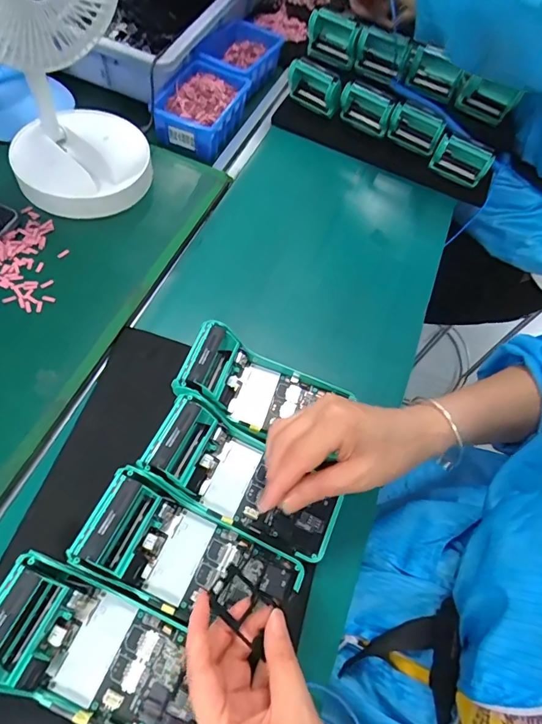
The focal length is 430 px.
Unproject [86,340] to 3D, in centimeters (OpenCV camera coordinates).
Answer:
(-18.8, -2.2, 44.1)

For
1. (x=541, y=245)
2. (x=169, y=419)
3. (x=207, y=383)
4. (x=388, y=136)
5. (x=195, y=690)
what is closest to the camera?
(x=195, y=690)

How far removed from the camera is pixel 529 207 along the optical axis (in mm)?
722

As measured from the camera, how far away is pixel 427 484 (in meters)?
0.49

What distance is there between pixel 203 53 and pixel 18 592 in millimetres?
698

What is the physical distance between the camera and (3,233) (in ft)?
1.57

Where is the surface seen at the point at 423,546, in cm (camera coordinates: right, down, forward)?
(14.4, 17.3, 40.7)

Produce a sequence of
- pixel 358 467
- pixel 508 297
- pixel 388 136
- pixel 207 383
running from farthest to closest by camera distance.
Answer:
pixel 508 297 → pixel 388 136 → pixel 207 383 → pixel 358 467

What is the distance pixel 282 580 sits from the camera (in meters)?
0.36

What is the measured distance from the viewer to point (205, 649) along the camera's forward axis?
0.27 meters

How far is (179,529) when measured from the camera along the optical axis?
36.6 centimetres

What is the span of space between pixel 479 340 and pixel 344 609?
3.444ft

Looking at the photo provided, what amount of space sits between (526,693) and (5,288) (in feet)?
1.75

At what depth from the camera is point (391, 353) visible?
2.406 feet

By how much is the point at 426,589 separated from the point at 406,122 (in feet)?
1.99

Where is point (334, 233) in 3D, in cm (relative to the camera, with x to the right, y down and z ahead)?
(9.6, -19.2, 64.6)

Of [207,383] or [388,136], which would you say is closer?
[207,383]

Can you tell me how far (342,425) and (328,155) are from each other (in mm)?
499

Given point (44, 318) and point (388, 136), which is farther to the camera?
point (388, 136)

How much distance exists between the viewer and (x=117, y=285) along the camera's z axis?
47.6 cm

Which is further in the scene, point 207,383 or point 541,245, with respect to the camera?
point 541,245

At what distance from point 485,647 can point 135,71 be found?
0.72 m

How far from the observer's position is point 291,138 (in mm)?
665
